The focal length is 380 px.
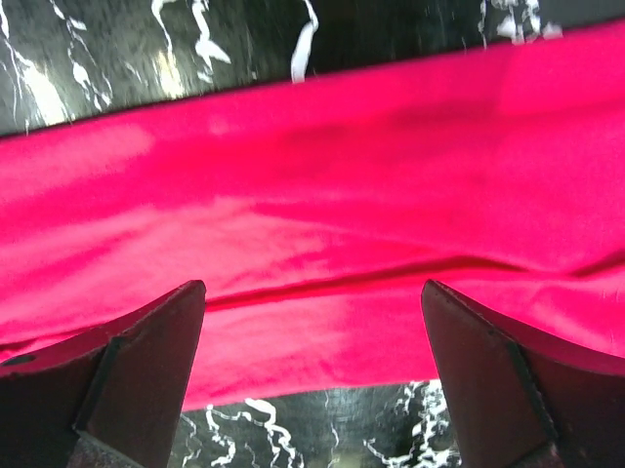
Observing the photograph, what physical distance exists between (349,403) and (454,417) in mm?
191

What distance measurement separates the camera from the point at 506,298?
22.0 centimetres

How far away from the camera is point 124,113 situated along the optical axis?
0.166 metres

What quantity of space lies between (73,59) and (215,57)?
0.192ft

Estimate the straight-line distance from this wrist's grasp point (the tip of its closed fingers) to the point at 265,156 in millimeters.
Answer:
64

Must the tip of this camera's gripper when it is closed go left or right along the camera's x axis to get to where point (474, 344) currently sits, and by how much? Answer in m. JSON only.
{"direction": "right", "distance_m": 0.044}

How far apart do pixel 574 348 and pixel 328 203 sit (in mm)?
121

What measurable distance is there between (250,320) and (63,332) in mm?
125

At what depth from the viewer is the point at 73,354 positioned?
77 mm

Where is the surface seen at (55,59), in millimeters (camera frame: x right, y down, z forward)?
(-107, -73, 155)

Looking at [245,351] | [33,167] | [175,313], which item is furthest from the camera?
[245,351]

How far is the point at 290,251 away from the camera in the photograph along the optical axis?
0.204 meters

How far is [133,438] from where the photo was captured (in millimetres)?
91

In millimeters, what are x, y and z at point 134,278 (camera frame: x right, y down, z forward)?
(-105, 23, 219)

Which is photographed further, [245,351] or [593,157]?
[245,351]

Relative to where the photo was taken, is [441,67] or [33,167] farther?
[33,167]

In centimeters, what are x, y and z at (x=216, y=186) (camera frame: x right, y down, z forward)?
(-4.7, -2.4, 17.9)

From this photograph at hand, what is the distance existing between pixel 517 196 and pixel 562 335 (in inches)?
4.19

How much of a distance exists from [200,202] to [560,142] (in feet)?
0.544

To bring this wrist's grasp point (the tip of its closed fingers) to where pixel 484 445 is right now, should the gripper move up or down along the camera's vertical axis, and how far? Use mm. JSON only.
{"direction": "down", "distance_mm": 33}

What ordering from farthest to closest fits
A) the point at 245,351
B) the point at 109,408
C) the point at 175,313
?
the point at 245,351
the point at 175,313
the point at 109,408

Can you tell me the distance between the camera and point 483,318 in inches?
3.99

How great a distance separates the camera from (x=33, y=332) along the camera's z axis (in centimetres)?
24.3

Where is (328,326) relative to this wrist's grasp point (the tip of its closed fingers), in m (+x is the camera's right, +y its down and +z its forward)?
(0.009, 0.035, 0.089)

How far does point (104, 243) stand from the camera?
20.2 centimetres

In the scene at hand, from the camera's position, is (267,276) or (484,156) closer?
(484,156)

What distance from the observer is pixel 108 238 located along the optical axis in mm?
200
